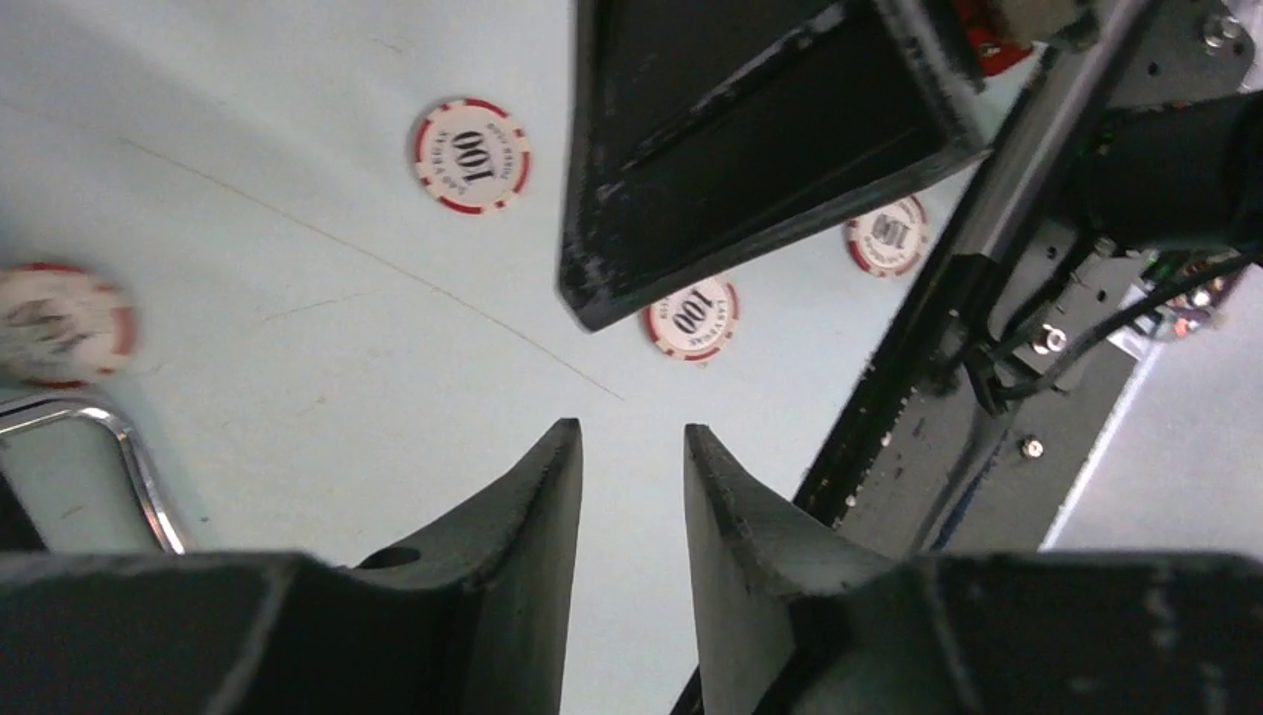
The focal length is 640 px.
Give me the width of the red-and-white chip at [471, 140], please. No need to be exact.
4 cm
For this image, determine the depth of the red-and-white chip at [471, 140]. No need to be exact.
23 cm
